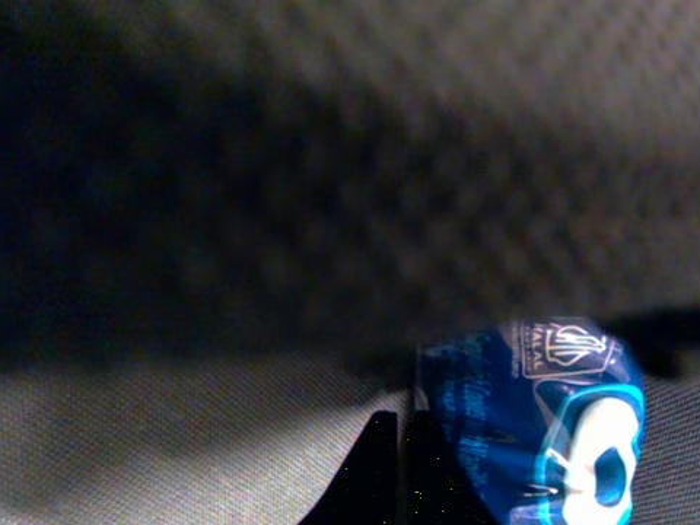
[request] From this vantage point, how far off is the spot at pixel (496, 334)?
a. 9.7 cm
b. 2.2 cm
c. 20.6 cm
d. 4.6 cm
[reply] a
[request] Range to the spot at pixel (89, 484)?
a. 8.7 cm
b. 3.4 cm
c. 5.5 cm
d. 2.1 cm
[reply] a
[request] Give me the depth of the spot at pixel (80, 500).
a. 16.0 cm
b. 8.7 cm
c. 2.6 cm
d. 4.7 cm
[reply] b
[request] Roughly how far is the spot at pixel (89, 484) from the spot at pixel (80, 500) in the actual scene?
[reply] 0.3 cm
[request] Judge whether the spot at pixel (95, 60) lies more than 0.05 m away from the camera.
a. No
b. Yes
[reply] b
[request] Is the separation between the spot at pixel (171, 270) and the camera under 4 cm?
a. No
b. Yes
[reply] a
